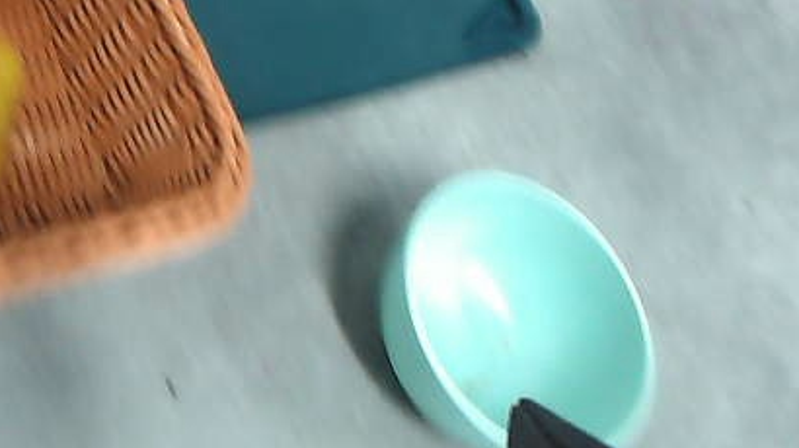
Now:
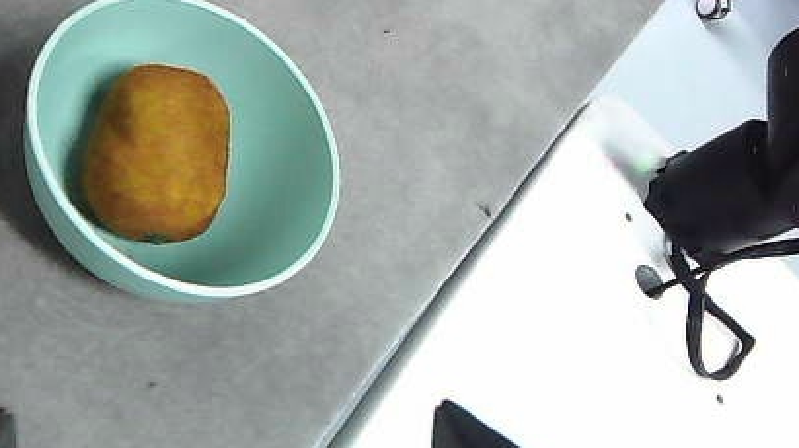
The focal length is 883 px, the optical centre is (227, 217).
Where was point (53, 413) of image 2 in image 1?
out of view
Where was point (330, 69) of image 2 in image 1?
[639, 286]
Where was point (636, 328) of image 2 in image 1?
out of view
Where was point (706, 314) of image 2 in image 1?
out of view
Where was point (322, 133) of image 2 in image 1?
[641, 341]
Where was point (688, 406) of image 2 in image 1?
out of view
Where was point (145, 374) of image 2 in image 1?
out of view
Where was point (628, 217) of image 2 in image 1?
out of view
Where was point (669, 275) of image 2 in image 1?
out of view
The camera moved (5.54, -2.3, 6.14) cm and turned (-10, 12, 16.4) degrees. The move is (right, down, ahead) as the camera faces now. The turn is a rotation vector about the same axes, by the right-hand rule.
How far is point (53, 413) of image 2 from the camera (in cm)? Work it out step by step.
Same point in image 1: out of view, so can't triangulate
Estimated depth ≈ 30.9 cm
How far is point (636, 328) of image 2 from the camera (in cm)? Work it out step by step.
Same point in image 1: out of view, so can't triangulate
Estimated depth ≈ 45.9 cm
